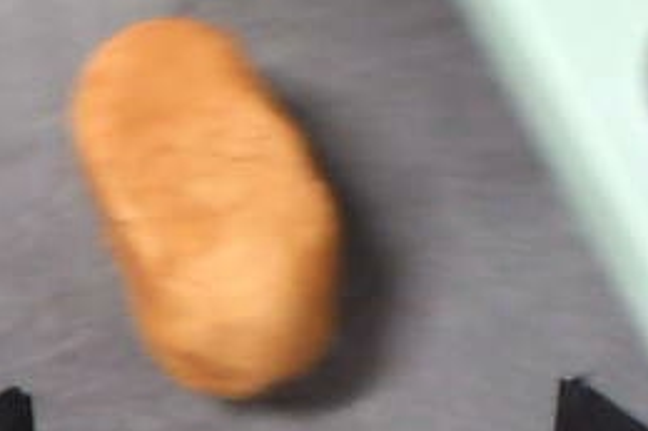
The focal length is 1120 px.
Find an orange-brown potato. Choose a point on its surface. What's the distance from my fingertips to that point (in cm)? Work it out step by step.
Where the fingertips would meet: at (300, 423), depth: about 12.3 cm
Orange-brown potato: at (218, 213), depth: about 24.2 cm
Forward = object depth - fingertip depth = 24.2 - 12.3 = 11.9 cm
Right of the fingertips: about -1.7 cm
Down from the fingertips: about -1.7 cm
Total distance = sqrt(forward^2 + right^2 + down^2) = sqrt(11.9^2 + (-1.7)^2 + (-1.7)^2) = 12.1 cm
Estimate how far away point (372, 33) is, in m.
0.31
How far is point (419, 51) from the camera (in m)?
0.31
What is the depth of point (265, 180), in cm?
24.6
